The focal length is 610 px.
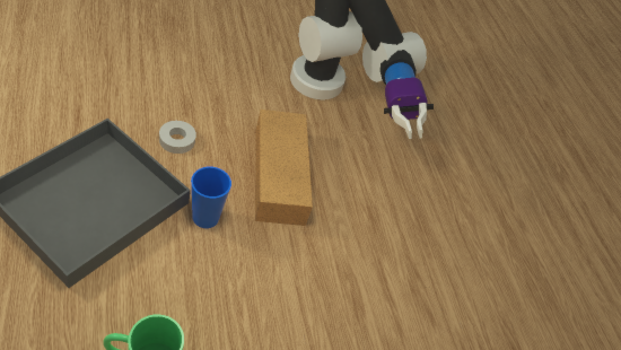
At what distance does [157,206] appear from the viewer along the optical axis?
105.2cm

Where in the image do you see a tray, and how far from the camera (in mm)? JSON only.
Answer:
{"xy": [86, 200], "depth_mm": 1026}

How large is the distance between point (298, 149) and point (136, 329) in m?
0.462

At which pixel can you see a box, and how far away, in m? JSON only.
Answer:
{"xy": [282, 168], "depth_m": 1.099}

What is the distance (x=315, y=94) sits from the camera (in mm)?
1312

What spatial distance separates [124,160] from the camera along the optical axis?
1100 millimetres

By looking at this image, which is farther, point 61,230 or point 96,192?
point 96,192

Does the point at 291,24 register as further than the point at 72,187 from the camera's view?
Yes

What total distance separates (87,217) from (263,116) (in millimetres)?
377

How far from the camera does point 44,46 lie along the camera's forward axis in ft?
4.091

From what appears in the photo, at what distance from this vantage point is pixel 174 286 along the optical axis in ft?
3.167

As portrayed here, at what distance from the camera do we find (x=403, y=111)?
3.799ft

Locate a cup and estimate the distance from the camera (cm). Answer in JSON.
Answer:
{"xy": [209, 186], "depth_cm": 103.9}

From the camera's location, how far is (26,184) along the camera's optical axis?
1.019 m

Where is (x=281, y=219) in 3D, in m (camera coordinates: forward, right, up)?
(1.082, -0.052, -0.079)

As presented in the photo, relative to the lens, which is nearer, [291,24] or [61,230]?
[61,230]

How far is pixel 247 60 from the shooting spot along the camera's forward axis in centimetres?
136.1

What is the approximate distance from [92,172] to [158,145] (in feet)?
0.452

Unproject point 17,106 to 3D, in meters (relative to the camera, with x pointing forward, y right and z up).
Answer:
(1.128, -0.556, 0.130)

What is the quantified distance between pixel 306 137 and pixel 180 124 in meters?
0.245
